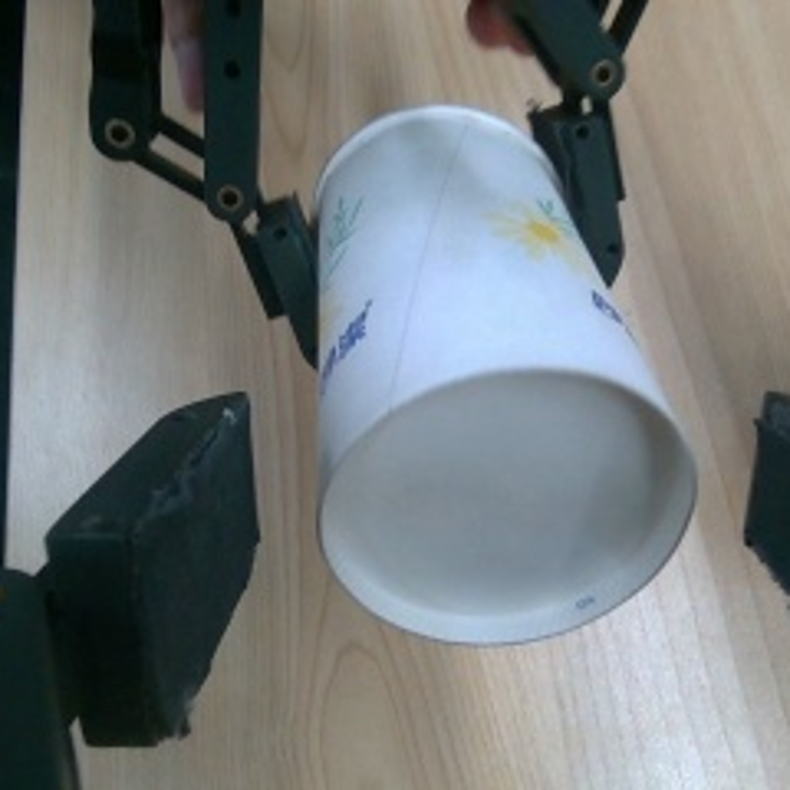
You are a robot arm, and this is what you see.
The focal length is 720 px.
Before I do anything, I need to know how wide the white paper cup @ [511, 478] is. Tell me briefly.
1.9 inches wide.

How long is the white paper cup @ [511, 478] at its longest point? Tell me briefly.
I'd say 3.8 inches.

